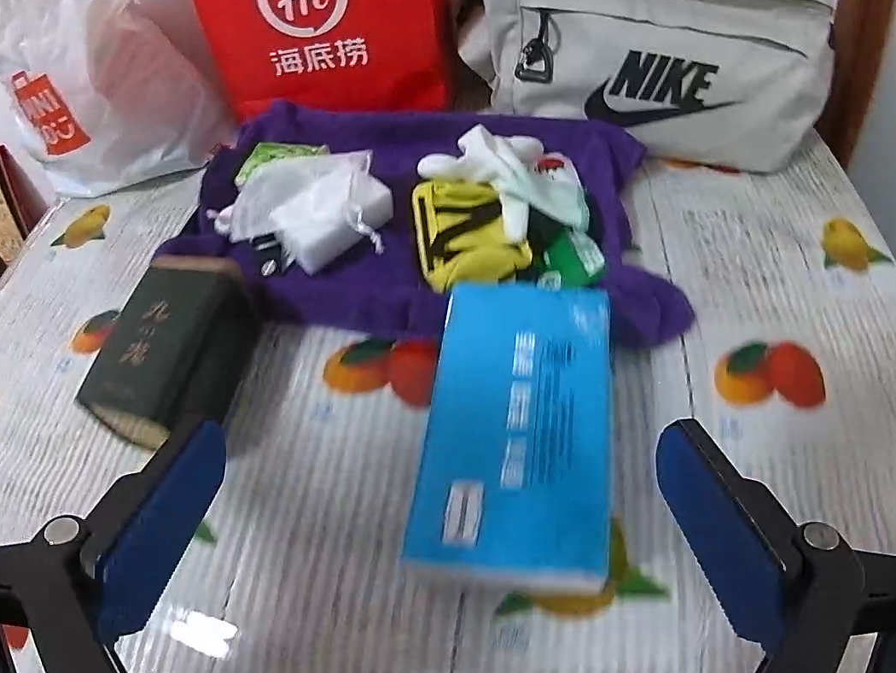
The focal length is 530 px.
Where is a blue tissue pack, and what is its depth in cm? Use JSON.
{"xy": [514, 479], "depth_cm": 21.0}
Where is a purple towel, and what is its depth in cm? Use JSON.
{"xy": [376, 294], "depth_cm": 32.1}
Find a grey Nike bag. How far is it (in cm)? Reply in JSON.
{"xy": [712, 67], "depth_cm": 37.4}
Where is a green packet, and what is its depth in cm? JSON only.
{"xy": [267, 151], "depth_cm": 43.9}
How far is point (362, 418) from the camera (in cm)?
30.3
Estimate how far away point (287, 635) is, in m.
0.214
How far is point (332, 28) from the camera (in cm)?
43.1
